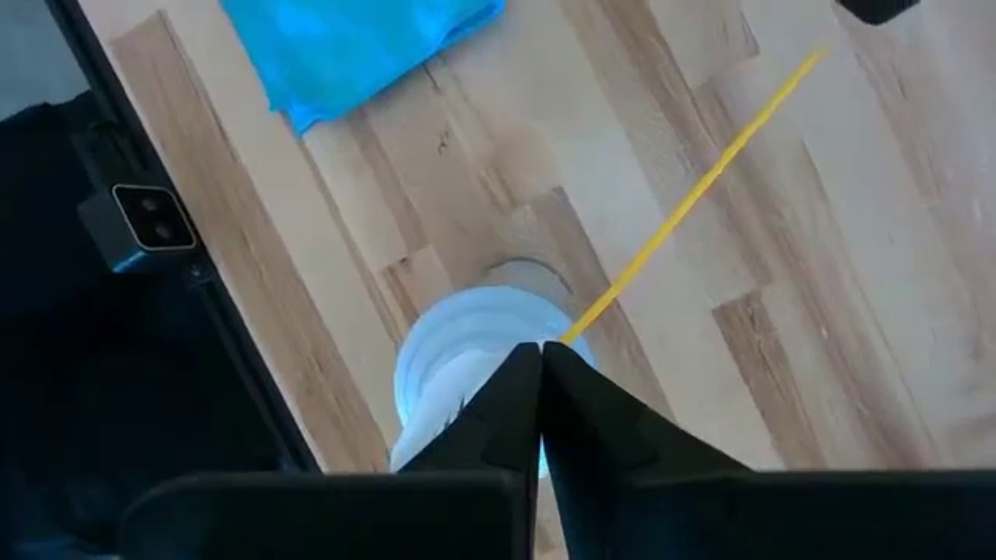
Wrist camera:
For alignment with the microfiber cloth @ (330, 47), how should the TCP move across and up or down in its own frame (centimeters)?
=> left: 10.9, up: 8.2
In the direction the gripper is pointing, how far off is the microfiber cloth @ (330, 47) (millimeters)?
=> 237
